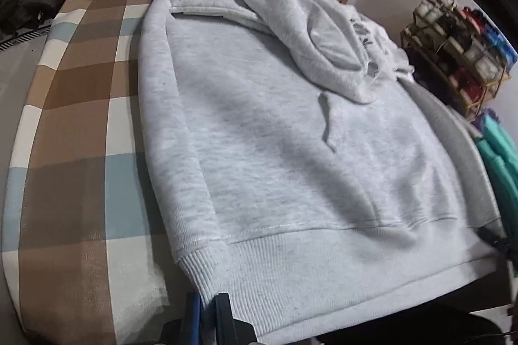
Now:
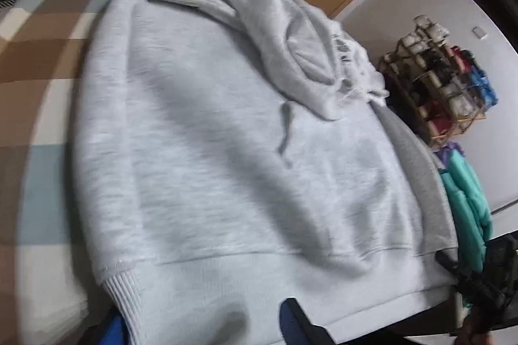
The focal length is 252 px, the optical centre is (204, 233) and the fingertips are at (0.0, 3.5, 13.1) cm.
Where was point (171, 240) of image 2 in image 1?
[241, 222]
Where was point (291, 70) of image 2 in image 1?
[320, 62]
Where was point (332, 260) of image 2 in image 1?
[381, 230]
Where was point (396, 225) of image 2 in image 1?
[440, 196]
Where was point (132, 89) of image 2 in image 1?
[187, 100]
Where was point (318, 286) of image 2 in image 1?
[374, 257]
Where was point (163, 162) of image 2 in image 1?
[225, 158]
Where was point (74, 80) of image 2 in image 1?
[131, 98]
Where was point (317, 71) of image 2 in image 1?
[343, 59]
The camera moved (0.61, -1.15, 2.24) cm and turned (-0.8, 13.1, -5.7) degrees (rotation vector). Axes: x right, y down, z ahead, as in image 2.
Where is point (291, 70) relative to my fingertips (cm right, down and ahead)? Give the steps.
Same point in image 1: (320, 62)
Lens distortion: too large to triangulate
Estimated depth: about 20.8 cm
Right of the camera: about 9.0 cm
Down from the camera: about -16.8 cm
From the fingertips = (right, down, depth) - fingertips = (9.0, -16.8, 20.8) - (0.0, 3.5, 13.1) = (9.0, -20.3, 7.7) cm
Between the fingers? no
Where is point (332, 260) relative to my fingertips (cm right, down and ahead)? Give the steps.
Same point in image 1: (381, 230)
Lens distortion: too large to triangulate
Estimated depth: about 16.5 cm
Right of the camera: about 9.3 cm
Down from the camera: about 2.0 cm
From the fingertips = (right, down, depth) - fingertips = (9.3, 2.0, 16.5) - (0.0, 3.5, 13.1) = (9.3, -1.5, 3.4) cm
Between the fingers? no
